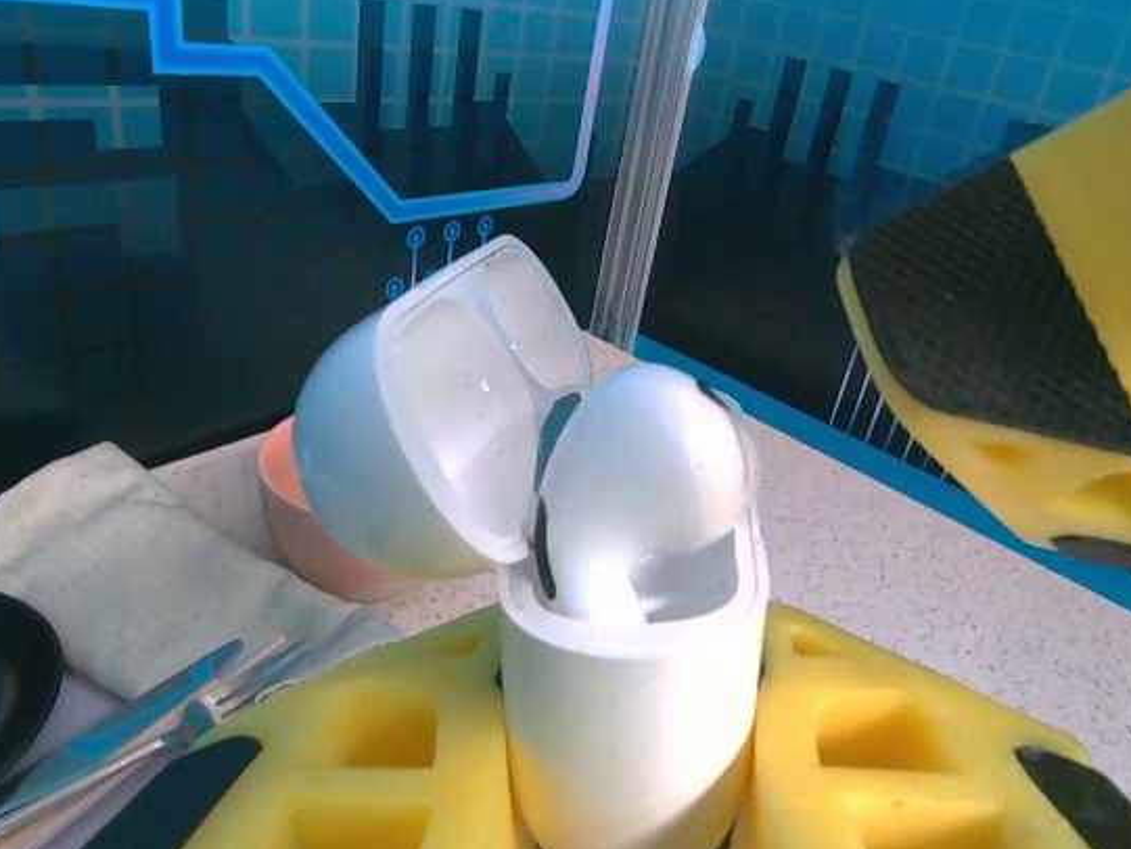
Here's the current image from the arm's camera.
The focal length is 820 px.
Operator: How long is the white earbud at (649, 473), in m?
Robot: 0.02 meters
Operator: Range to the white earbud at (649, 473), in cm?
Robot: 6 centimeters
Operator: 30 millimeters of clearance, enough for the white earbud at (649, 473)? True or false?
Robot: true
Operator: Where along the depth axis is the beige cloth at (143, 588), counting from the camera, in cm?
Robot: 40 centimeters
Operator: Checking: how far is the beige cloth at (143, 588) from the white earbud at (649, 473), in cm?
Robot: 43 centimeters
